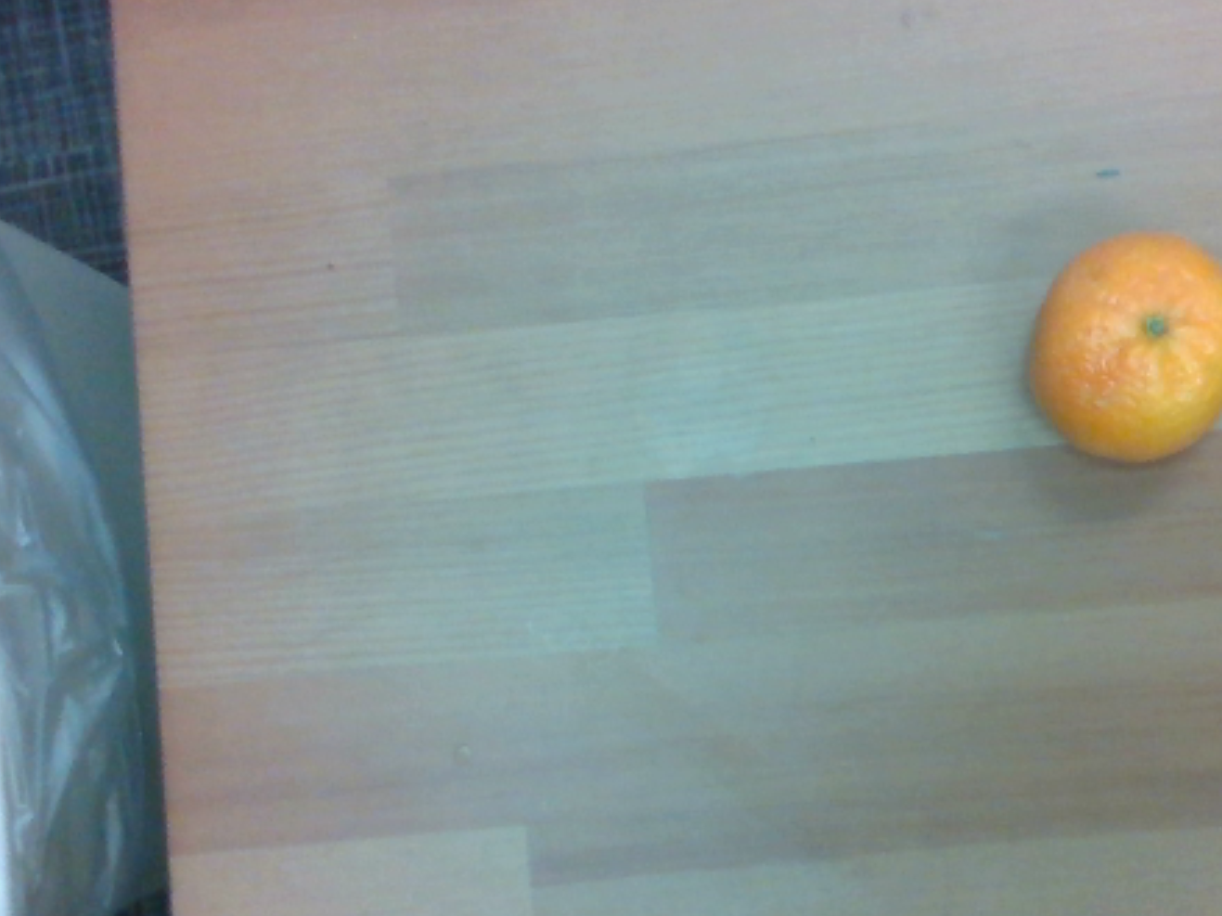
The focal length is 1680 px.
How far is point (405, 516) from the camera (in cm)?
43.9
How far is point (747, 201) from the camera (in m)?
0.440
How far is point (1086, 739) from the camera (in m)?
0.432
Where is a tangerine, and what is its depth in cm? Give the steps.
Position in the image: (1137, 349)
Endpoints: (1138, 235), (1138, 463)
Span in the image = 463 − 235 = 228 px
Real span ≈ 5.4 cm
Distance from the camera = focal length × real span ÷ span in the image = 1680 × 5.4 ÷ 228 = 39.8 cm
